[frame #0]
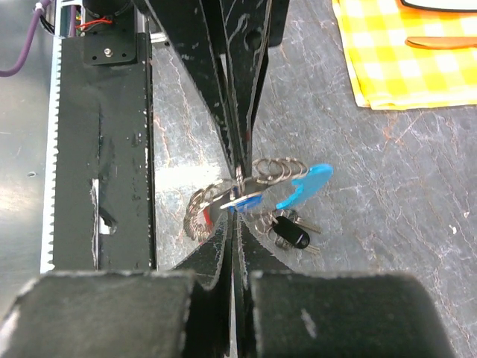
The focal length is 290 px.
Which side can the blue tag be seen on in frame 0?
right
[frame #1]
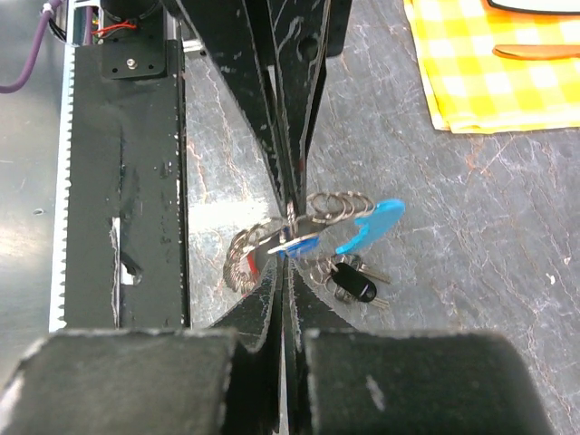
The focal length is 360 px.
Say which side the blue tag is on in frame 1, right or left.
right
